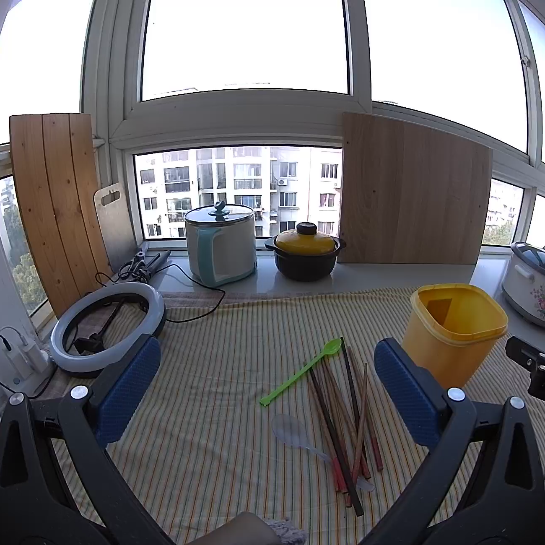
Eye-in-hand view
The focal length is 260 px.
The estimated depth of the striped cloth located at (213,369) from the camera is 363 millimetres.
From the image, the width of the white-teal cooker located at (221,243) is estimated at 158 millimetres.
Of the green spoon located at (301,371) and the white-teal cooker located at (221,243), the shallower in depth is the green spoon.
